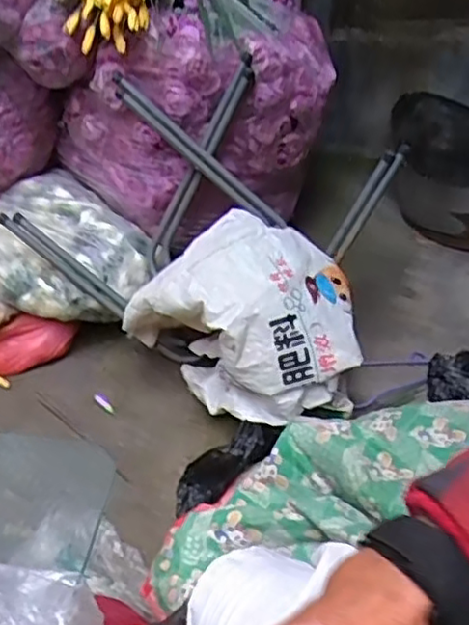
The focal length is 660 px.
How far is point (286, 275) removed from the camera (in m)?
1.005

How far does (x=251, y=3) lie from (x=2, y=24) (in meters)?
0.438

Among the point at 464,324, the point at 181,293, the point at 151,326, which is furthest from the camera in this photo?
the point at 464,324

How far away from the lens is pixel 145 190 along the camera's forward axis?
1.275 meters

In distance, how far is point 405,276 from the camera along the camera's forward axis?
141.0 cm

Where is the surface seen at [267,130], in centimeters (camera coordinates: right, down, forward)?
(6.1, -33.4, 124.9)

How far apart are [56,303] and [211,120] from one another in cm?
42.6

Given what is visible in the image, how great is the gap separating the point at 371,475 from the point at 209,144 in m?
0.688

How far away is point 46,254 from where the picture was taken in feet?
3.875

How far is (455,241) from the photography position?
1.448 metres

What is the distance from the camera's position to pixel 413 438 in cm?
83.3

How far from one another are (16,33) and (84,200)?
314 millimetres

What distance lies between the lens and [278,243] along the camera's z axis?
1033 millimetres

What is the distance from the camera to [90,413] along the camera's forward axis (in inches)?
44.87

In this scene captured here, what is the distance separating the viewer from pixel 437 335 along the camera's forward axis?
1277 millimetres

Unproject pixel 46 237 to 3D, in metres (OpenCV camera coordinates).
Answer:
(-0.332, -0.131, 1.179)

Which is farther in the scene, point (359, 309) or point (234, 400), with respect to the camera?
point (359, 309)

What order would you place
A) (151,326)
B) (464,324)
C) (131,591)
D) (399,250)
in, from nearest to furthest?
1. (131,591)
2. (151,326)
3. (464,324)
4. (399,250)

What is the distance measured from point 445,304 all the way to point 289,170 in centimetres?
40.6

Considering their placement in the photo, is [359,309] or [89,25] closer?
[89,25]

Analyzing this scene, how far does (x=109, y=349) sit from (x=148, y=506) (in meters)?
0.343

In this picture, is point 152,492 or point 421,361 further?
point 421,361

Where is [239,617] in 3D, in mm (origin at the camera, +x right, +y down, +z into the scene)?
(4, 199, 420)
